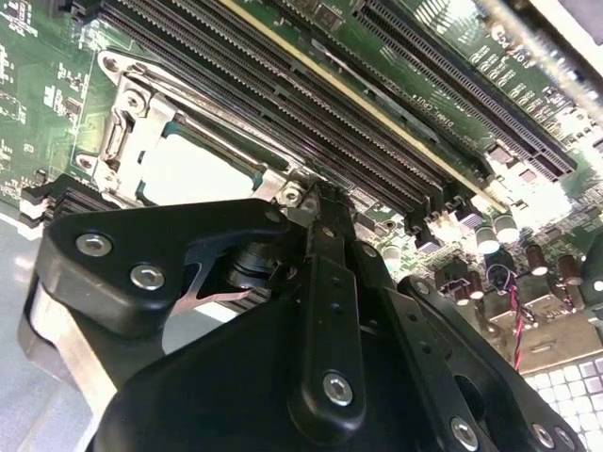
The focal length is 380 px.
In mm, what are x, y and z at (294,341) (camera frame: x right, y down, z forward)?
(-1, 23, 74)

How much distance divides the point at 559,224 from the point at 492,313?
52 millimetres

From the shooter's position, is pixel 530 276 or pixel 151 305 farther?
pixel 530 276

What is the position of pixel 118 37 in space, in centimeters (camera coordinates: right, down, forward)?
(-6.2, -6.4, 12.6)

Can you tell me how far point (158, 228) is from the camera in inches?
3.30

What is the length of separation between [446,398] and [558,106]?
0.101m

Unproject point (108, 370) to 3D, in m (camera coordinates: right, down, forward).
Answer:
(-0.032, 0.025, 0.062)

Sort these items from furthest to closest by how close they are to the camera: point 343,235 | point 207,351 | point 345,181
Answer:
1. point 345,181
2. point 343,235
3. point 207,351

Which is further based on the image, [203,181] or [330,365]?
[203,181]

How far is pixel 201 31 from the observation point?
0.385 ft

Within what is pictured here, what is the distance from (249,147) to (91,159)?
7.5 cm

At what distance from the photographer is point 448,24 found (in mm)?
106

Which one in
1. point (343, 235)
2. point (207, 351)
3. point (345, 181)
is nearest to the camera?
point (207, 351)

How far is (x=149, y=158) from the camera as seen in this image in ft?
0.497

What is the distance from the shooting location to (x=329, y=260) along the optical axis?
0.321 feet

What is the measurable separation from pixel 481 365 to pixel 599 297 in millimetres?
97

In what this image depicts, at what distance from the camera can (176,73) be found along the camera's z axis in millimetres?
130

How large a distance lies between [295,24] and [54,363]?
0.108m

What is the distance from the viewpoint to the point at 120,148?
15.2 centimetres

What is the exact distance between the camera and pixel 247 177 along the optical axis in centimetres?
15.0

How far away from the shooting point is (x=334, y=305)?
0.082 metres

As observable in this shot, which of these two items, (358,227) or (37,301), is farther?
(358,227)
